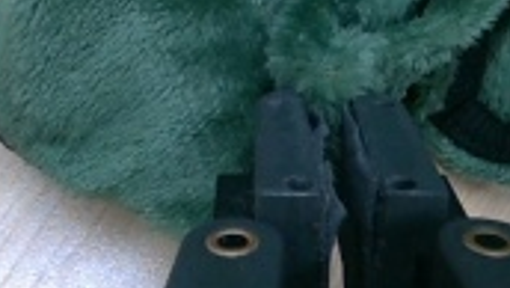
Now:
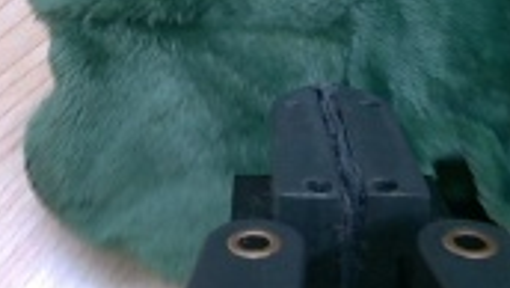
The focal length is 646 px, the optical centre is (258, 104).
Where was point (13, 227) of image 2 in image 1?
out of view
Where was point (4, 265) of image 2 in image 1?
out of view
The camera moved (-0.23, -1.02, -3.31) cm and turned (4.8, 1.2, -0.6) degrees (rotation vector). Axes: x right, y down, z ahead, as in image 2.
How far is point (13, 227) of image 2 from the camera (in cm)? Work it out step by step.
Match in image 1: out of view, so can't triangulate
Estimated depth ≈ 16.4 cm
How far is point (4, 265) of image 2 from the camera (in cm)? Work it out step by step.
Match in image 1: out of view, so can't triangulate
Estimated depth ≈ 15.9 cm
